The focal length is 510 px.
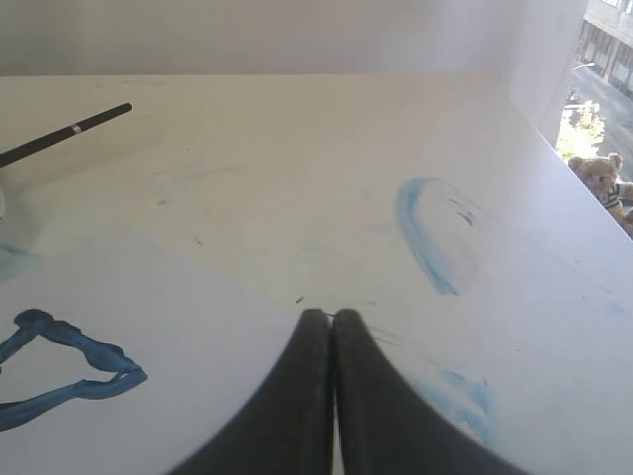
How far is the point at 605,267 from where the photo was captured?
0.396 m

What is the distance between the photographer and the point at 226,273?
0.377 meters

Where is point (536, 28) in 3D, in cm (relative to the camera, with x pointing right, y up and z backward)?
(31.9, 30.3, -73.7)

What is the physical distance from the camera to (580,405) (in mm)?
298

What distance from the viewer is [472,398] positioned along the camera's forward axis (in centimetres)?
30.0

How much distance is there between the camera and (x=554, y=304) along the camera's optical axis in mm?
362

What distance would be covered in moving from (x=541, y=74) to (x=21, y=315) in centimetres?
75.3

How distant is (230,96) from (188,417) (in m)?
0.454

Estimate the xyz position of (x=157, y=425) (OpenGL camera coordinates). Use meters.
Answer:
(-0.084, -0.099, -0.280)

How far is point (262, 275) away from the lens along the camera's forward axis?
1.235 feet

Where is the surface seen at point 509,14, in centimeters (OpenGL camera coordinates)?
(27.5, 31.9, -72.3)

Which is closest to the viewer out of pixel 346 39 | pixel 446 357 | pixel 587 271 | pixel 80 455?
pixel 80 455

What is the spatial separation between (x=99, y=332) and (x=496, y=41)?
0.672 meters

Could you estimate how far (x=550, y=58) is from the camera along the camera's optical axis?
76.5cm

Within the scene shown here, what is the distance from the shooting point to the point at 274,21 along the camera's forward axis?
71.3 cm

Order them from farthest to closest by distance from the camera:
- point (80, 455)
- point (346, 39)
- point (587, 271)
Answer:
point (346, 39) > point (587, 271) > point (80, 455)

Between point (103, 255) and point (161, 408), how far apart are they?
0.148 m

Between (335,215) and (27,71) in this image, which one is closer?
(335,215)

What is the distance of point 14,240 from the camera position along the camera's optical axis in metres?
0.399

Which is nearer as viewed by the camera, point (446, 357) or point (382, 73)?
point (446, 357)

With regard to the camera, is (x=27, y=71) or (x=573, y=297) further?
(x=27, y=71)

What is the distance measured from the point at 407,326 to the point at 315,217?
0.448 feet

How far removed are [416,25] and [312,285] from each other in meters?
0.511
